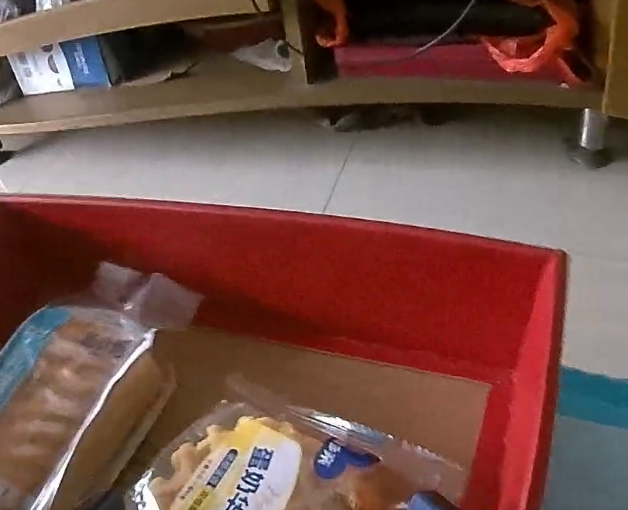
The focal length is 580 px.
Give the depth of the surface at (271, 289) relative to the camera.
The surface at (271, 289) lies at roughly 9.8 inches from the camera.
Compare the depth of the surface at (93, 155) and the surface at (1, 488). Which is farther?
Between the surface at (93, 155) and the surface at (1, 488), the one lying at greater depth is the surface at (93, 155).
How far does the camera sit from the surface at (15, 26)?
Measured from the camera, the surface at (15, 26) is 31.0 inches away.
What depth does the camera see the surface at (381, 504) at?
The z-distance from the camera to the surface at (381, 504) is 6.8 inches.
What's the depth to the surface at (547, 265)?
In this image, the depth of the surface at (547, 265) is roughly 7.4 inches.
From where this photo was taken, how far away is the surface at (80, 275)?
The range from the camera to the surface at (80, 275) is 11.3 inches.
